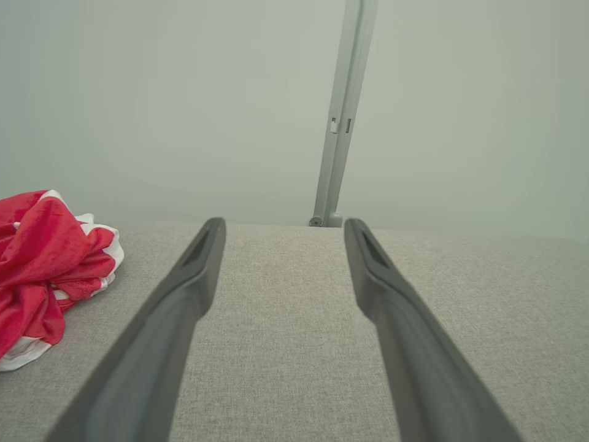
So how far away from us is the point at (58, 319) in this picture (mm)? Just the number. 255
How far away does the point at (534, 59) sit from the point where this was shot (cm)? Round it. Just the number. 74
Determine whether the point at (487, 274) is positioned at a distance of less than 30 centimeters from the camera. no
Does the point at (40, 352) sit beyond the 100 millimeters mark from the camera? yes
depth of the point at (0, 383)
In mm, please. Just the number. 207
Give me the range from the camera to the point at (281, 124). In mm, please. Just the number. 709
